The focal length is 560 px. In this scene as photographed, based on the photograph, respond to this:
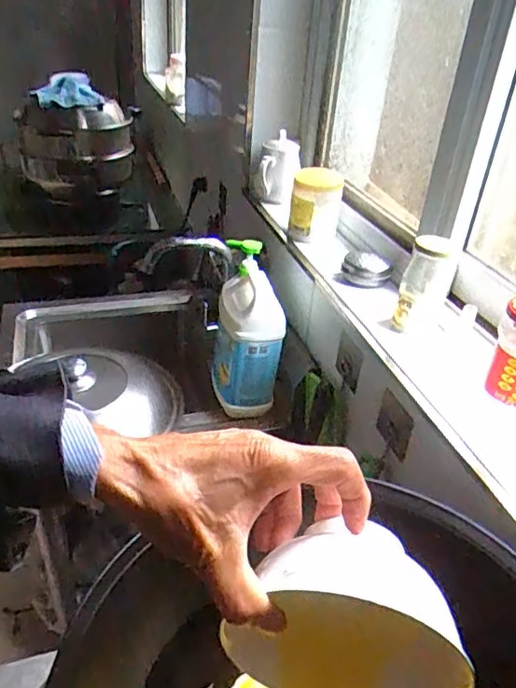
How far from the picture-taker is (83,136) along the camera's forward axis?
1679 mm

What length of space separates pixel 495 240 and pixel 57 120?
133.2 centimetres

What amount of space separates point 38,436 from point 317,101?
1022 mm

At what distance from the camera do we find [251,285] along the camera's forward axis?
2.846 feet

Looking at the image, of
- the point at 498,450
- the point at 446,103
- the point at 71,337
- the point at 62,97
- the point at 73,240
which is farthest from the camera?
the point at 73,240

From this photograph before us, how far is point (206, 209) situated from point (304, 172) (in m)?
0.64

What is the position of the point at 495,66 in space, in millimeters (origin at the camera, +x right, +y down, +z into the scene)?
(276, -322, 648)

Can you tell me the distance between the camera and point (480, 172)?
719mm

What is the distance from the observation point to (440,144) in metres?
0.76

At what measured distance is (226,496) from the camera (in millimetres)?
301

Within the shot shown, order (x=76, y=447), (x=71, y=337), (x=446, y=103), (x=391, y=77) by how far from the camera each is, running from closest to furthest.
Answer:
(x=76, y=447)
(x=446, y=103)
(x=391, y=77)
(x=71, y=337)

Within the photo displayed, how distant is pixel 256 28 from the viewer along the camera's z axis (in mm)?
1092

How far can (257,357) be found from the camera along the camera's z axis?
0.87m

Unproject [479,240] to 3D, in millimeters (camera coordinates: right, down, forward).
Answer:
(317, -148, 801)

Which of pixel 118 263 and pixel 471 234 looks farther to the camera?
pixel 118 263

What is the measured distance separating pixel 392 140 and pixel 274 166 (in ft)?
0.96

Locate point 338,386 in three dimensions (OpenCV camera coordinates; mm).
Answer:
(115, 61, 803)

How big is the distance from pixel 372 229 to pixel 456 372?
0.38 metres

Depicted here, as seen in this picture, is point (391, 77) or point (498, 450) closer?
point (498, 450)

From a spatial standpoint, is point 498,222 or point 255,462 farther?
point 498,222

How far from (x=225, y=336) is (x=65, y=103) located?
1.21m

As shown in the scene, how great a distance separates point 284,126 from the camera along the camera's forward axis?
1.14 meters

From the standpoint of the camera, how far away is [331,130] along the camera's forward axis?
1093 mm
